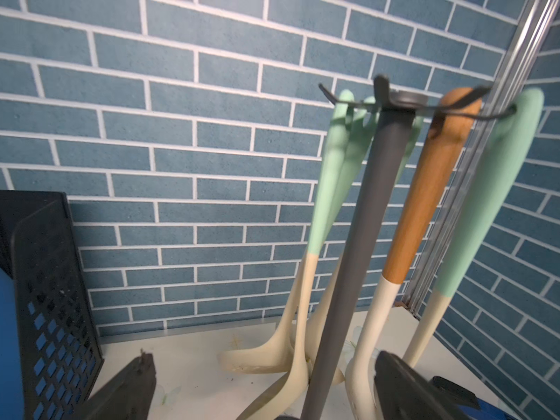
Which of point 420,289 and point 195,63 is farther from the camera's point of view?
point 420,289

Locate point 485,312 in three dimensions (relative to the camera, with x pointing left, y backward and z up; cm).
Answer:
(-43.3, -51.8, -20.4)

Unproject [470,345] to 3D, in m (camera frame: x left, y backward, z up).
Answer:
(-0.424, -0.539, -0.286)

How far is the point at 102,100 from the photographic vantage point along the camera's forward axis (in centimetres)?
30.5

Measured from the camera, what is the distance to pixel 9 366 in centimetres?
24.4

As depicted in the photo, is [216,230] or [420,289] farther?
[420,289]

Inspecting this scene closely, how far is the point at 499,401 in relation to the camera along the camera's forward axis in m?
0.451

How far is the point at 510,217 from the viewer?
490mm

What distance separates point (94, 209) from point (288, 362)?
1.140 feet

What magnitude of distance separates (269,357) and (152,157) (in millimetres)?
303

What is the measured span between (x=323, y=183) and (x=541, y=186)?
0.518 metres

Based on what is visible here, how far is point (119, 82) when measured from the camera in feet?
1.000

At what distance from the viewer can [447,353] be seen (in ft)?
1.701

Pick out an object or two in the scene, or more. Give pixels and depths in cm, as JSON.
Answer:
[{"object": "wood-handled skimmer", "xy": [423, 189], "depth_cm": 15.7}, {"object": "kitchen utensil rack", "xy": [364, 236], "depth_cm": 15.6}]

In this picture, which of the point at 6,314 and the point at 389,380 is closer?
the point at 389,380

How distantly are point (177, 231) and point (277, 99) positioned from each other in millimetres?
261

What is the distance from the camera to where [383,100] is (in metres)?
0.125

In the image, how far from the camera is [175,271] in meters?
0.424
